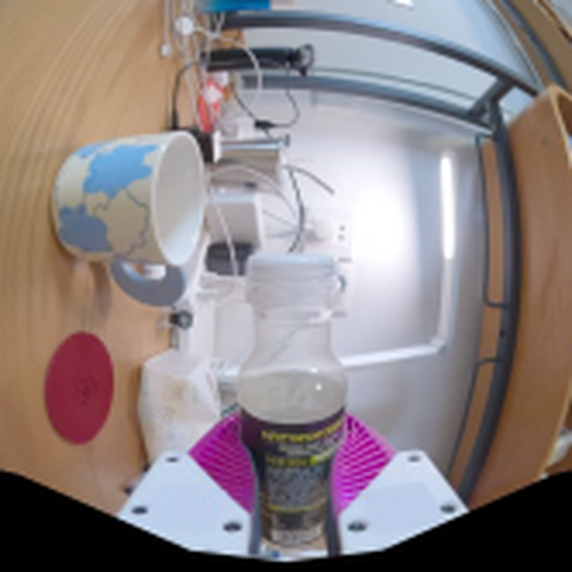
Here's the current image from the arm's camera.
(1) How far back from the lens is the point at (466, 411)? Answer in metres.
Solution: 0.389 metres
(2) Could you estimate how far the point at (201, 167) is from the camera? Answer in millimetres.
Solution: 193 millimetres
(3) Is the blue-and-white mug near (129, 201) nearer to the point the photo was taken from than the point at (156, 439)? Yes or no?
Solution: yes
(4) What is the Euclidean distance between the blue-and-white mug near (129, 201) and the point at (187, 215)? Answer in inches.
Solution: 3.0 inches
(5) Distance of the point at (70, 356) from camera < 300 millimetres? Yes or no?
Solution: yes
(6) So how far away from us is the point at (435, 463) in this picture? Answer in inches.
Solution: 19.9 inches
